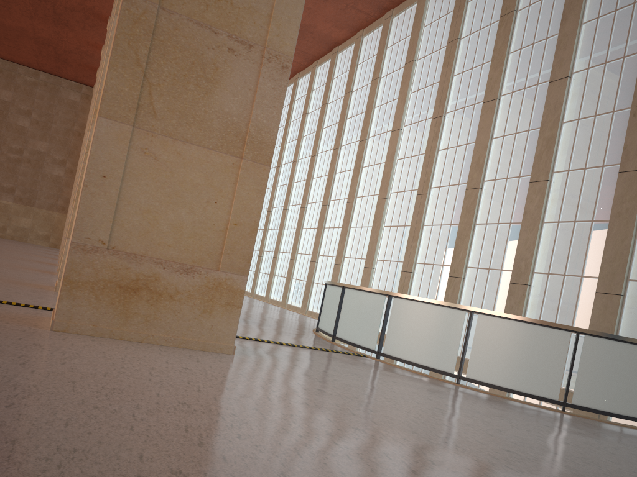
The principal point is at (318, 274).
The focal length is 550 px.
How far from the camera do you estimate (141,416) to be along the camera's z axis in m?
5.19

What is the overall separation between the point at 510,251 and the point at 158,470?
17.2 metres

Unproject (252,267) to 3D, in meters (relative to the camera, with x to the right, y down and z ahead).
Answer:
(-5.20, -0.57, 43.59)

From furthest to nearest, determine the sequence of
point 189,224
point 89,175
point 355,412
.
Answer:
point 189,224
point 89,175
point 355,412

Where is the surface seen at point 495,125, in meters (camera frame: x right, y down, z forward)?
(6.76, -5.71, 21.02)

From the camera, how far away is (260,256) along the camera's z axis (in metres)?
42.1

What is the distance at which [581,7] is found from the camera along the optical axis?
59.6 feet

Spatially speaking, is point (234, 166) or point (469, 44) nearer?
point (234, 166)

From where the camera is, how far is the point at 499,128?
20.9 meters

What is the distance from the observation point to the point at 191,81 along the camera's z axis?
372 inches

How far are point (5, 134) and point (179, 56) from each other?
5477 cm

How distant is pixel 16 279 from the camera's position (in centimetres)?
1600

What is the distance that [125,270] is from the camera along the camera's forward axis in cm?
918

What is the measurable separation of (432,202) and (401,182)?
3008mm

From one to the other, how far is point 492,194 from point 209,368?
15.2 metres

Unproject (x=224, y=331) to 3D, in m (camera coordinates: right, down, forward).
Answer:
(-1.71, 1.03, 9.97)

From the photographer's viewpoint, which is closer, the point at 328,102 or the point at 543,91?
the point at 543,91

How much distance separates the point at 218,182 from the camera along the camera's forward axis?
385 inches

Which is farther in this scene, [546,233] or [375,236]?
[375,236]

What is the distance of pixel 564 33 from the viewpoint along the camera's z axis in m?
18.6

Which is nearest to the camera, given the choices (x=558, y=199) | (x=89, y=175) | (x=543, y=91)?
(x=89, y=175)

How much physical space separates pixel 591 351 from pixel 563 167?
28.0 feet

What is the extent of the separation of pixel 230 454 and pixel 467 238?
58.6ft
